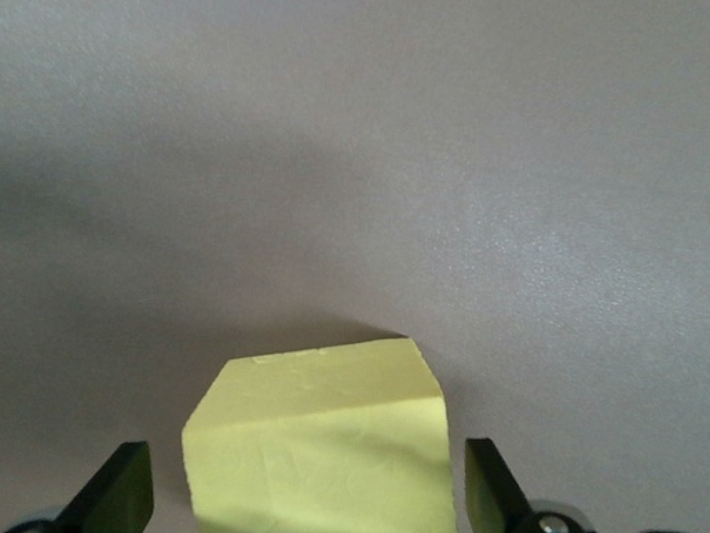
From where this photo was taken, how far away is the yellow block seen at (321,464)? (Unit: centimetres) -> 12.5cm.
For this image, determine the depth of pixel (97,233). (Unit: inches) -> 6.9in.
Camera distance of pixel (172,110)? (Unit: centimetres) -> 17.1cm.
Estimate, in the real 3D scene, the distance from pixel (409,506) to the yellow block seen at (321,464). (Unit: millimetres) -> 23mm.
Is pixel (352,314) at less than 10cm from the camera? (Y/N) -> N.
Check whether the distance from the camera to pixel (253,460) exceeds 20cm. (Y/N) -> N.
